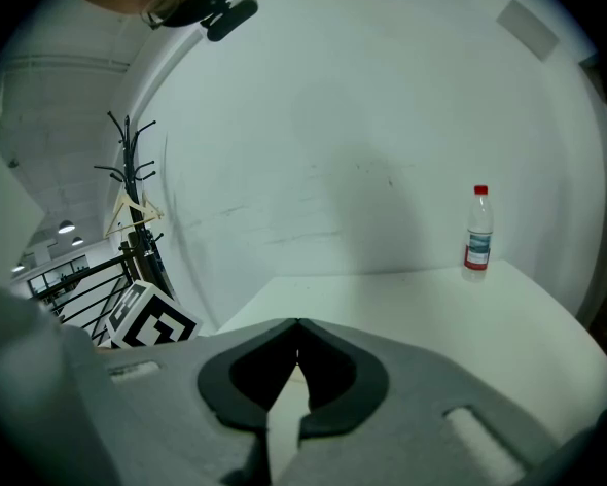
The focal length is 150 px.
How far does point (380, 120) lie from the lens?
0.333 metres

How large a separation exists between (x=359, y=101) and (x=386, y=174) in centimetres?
22.6

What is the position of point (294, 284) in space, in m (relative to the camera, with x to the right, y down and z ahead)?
(-0.029, 0.139, 0.508)

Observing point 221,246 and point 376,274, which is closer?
point 376,274

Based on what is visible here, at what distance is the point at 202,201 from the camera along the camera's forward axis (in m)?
0.648

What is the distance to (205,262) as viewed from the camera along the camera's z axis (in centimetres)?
76.5

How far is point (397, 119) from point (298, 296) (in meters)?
0.569

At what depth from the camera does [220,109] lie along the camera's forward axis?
477 millimetres

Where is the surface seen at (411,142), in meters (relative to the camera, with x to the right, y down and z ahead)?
(0.290, -0.265, 0.324)

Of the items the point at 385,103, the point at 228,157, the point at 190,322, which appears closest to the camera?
the point at 190,322

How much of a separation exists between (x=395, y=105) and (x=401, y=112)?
2.7 cm

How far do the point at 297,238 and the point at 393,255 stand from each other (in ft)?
1.001

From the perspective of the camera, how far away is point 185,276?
3.022 ft

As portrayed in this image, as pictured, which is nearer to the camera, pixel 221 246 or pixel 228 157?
pixel 228 157

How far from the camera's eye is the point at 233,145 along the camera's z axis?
508 millimetres

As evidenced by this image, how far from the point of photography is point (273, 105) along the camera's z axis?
16.22 inches

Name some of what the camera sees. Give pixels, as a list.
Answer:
- bottle (477, 229)

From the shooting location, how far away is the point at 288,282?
1.731ft
